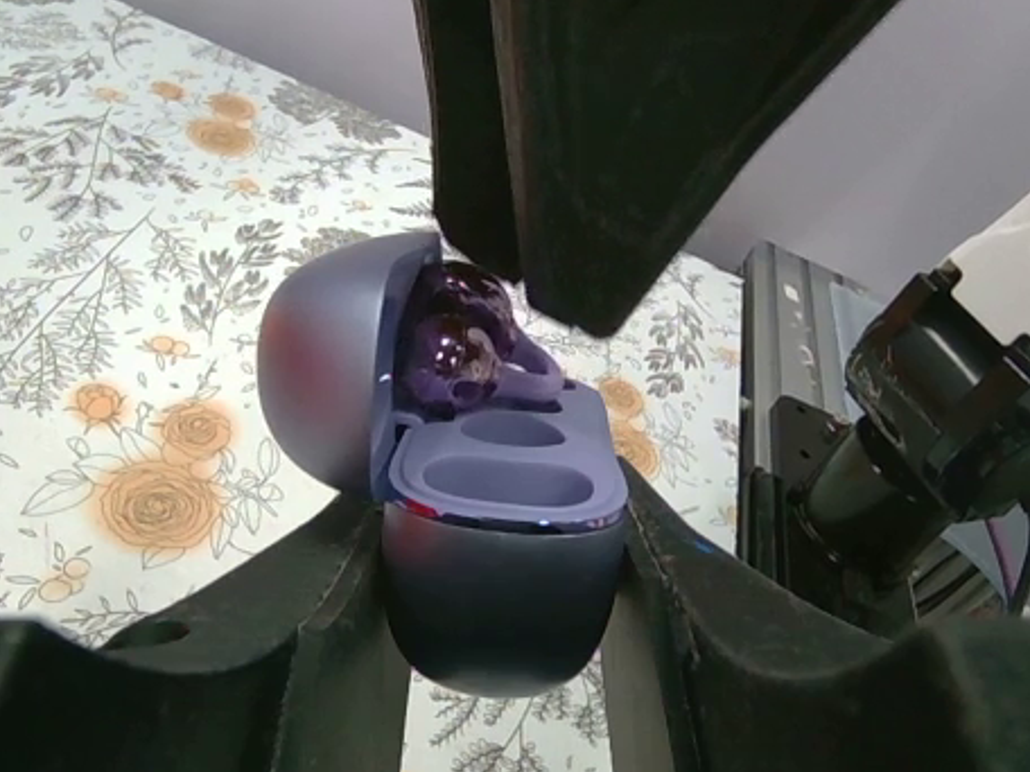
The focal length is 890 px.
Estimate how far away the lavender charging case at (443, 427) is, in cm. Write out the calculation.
Real size ≈ 5.4 cm
Edge pixels: (337, 248), (584, 663)
Apparent size = √((584 − 337)² + (663 − 248)²) = 483 px
Depth = focal length × real size ÷ apparent size = 890 × 5.4 ÷ 483 = 10.0 cm
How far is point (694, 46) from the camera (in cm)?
9.4
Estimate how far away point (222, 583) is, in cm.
9.0
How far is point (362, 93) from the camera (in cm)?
65.9
